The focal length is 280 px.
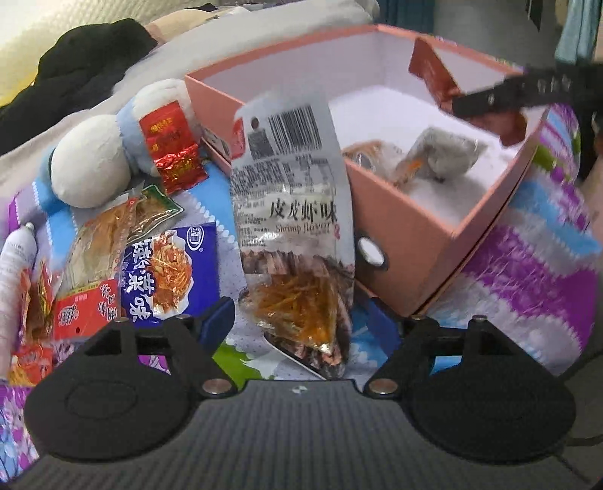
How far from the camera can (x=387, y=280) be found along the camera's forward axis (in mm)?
146

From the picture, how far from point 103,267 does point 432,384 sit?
0.257 m

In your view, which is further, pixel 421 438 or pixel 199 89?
pixel 199 89

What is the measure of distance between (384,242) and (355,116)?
30.1cm

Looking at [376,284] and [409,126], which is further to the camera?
[409,126]

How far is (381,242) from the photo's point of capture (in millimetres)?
134

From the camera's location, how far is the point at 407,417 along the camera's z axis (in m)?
0.050

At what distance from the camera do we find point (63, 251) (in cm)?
25.9

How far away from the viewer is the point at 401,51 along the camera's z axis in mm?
364

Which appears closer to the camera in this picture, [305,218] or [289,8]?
[305,218]

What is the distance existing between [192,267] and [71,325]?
134 millimetres

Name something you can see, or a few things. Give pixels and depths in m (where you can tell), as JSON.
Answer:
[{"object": "shrimp pack", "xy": [294, 225]}, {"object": "box", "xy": [410, 264], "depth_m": 0.125}]

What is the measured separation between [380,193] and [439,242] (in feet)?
0.108

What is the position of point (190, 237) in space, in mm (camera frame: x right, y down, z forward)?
(-101, 1, 244)

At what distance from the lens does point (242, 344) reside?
18.8 centimetres

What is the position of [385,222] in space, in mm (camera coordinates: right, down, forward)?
(38, -6, 125)

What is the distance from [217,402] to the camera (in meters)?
0.054

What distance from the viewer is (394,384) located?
61 millimetres
